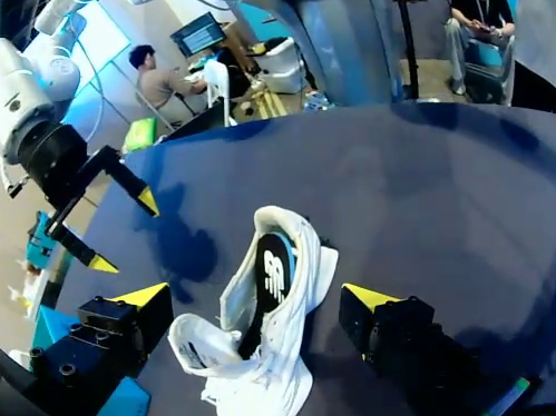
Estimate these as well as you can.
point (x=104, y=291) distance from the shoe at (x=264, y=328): 0.53 meters
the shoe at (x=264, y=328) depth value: 0.18 meters
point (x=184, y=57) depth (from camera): 2.09 meters
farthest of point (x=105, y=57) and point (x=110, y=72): Point (x=110, y=72)
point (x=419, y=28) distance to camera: 1.33 meters
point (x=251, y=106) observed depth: 2.16 meters
